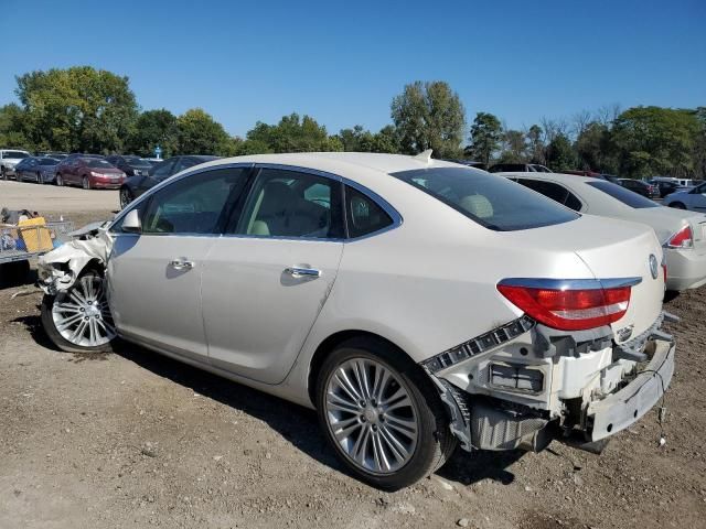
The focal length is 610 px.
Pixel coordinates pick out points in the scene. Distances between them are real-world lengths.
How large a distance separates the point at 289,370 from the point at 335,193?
1.01 m

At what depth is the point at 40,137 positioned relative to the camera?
73562mm

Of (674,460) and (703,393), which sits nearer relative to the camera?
(674,460)

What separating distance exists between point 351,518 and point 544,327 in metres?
1.29

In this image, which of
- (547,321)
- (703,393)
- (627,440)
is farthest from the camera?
(703,393)

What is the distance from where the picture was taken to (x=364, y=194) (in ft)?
10.4

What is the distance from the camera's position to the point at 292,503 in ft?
9.75

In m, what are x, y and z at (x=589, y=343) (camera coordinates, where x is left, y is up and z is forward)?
(-1.00, -0.33, 2.55)

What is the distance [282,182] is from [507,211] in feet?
4.28

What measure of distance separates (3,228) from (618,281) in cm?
639

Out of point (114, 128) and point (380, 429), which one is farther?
point (114, 128)

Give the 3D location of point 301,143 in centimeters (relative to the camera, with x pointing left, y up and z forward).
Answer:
(596, 1404, 7038)

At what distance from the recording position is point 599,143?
200 feet

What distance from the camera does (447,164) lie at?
3.83m

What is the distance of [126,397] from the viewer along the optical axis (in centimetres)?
411

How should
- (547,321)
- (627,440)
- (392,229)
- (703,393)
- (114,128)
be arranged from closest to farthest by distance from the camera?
(547,321) → (392,229) → (627,440) → (703,393) → (114,128)

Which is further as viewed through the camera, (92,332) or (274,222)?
(92,332)

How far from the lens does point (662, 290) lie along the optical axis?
3.26 m

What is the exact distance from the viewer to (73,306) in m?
4.79

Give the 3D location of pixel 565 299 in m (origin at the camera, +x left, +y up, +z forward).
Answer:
(-0.88, -0.14, 2.50)

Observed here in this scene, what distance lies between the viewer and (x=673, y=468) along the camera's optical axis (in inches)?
132

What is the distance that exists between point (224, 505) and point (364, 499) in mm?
686

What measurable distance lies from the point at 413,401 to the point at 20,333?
409 centimetres
